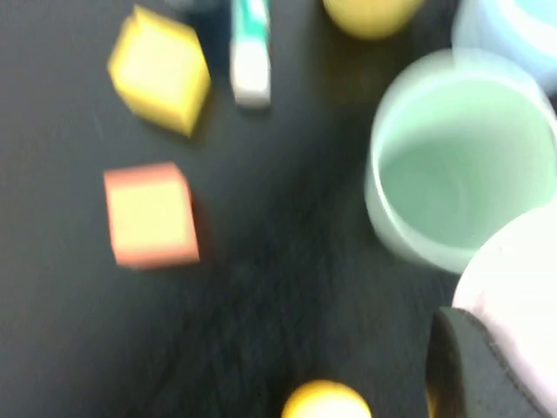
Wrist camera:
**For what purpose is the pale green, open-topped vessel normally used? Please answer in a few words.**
Holding beverages for drinking

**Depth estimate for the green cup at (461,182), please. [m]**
I'd say 0.295 m.

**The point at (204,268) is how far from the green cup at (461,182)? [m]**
About 0.151 m.

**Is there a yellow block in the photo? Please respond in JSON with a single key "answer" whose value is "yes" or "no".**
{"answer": "yes"}

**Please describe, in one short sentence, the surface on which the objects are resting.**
The objects are resting on a dark, nearly black surface.

